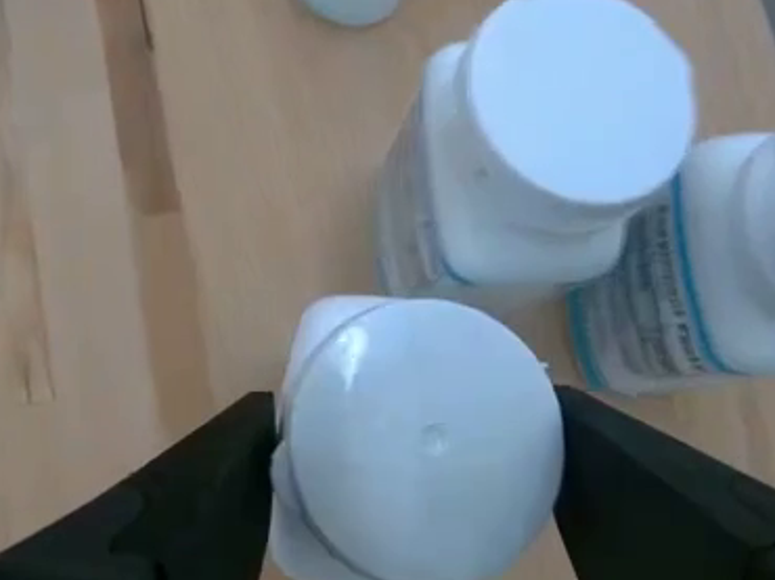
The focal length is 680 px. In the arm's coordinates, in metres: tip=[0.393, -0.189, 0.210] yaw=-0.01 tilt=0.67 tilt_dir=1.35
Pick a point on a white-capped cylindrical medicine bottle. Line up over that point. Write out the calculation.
White-capped cylindrical medicine bottle: pixel (419, 436)
Where the gripper would land: (413, 422)
Offset right in the picture ≈ -0.004 m
Offset up in the picture ≈ -0.004 m
Picture right, in the arm's axes = (cos(yaw), sin(yaw)) = (cos(-0.01), sin(-0.01)) = (1.000, -0.010)
Picture up, in the arm's axes = (-sin(yaw), cos(yaw)) = (0.010, 1.000)
Move = offset right × picture right + offset up × picture up = -0.004 × (1.000, -0.010) + (-0.004) × (0.010, 1.000) = (-0.004, -0.004) m
New position = tip + move = (0.393, -0.189) + (-0.004, -0.004) = (0.389, -0.193) m
Distance to move = √((-0.004)² + (-0.004)²) = 0.006 m
Already lined up (within 0.02 m)? 0.006 < 0.02, so yes
